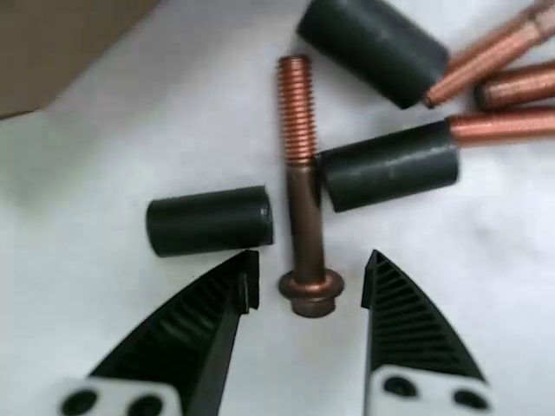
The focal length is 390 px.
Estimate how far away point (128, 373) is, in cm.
8.0
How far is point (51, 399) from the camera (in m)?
0.069
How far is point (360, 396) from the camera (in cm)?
15.1
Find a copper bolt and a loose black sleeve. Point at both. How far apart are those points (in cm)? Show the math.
Copper bolt: at (299, 186), depth ≈ 11.6 cm
Loose black sleeve: at (210, 222), depth ≈ 11.5 cm
Difference across the image ≈ 2.8 cm
Depth difference = 11.6 - 11.5 = 0.1 cm
Straight-line distance = √(difference across the image² + depth difference²) = √(2.8² + 0.1²) = 2.8 cm
